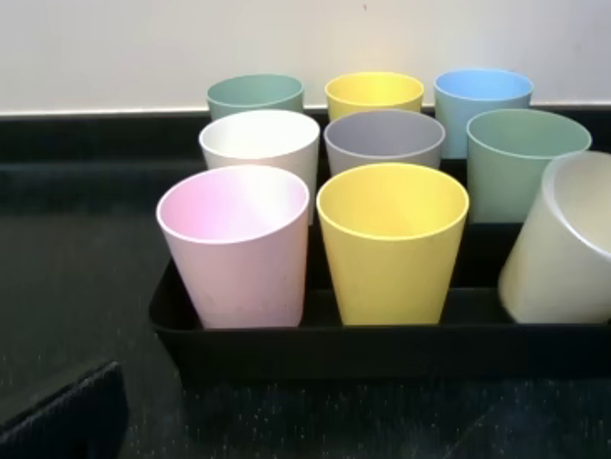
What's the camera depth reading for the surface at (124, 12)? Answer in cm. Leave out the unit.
48.9
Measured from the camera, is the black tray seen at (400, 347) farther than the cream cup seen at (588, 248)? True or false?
true
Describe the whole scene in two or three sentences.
Cups in pink, white, yellow, grey, green, blue and cream are arranged in rows in a black tray, with the cream one on the right leaning over. The tray rests on a dark speckled surface in front of a pale wall. Part of a dark object, possibly the gripper, is visible in the bottom left corner.
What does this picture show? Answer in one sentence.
It shows several empty-looking cups in different pastel colours standing in a black tray on a dark surface.
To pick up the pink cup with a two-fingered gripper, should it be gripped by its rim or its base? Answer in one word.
Rim
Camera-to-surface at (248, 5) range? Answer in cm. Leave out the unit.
46.8
